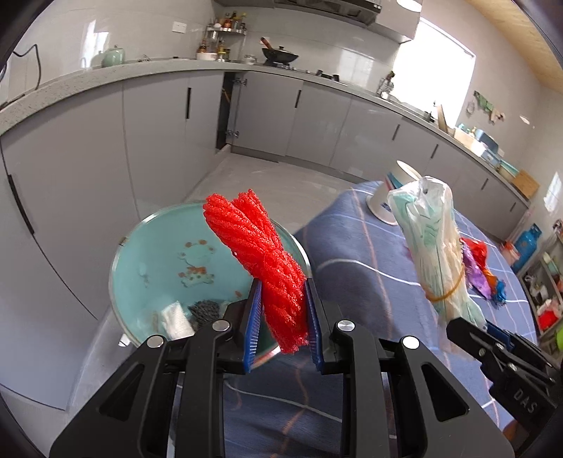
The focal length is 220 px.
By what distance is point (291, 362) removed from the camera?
17.5 centimetres

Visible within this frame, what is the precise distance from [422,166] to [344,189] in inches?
30.29

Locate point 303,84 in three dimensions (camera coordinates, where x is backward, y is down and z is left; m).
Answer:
(-1.316, -1.069, -0.158)

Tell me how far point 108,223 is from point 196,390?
701mm

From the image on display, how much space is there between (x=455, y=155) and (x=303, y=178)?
1446 millimetres

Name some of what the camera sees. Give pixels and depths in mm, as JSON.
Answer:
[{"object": "teal bin", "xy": [147, 260], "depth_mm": 251}]

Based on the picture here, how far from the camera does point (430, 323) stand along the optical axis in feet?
0.622

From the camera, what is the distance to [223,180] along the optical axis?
1.411m

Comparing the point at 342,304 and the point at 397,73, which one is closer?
the point at 342,304

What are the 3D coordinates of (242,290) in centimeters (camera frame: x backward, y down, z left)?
(-38.2, 10.7, 7.1)

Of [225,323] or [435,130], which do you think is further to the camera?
[435,130]

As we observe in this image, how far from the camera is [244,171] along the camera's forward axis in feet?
5.127

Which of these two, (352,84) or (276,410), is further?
(352,84)

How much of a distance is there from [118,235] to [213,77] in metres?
0.873

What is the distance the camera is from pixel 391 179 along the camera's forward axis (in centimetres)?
28.9

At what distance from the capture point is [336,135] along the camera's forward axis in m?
1.547

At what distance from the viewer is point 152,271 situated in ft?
0.868

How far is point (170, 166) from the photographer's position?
2.713 ft
